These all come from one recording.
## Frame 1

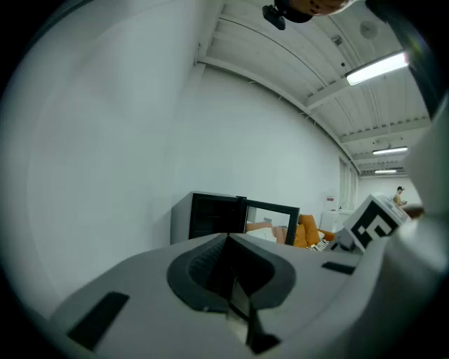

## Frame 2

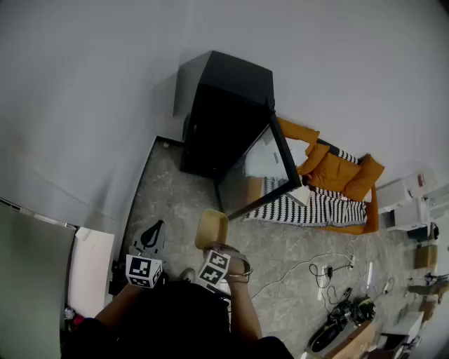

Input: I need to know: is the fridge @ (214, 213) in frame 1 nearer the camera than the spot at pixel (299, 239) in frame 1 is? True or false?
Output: True.
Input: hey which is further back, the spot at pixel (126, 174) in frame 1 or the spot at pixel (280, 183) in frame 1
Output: The spot at pixel (280, 183) in frame 1.
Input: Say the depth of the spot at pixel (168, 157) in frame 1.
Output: 36.0 inches.
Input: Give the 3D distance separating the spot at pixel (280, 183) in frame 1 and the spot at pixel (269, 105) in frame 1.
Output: 50.3 inches.
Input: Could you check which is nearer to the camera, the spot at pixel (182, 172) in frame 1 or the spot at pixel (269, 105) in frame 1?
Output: The spot at pixel (182, 172) in frame 1.
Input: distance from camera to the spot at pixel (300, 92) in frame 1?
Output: 59.4 inches.
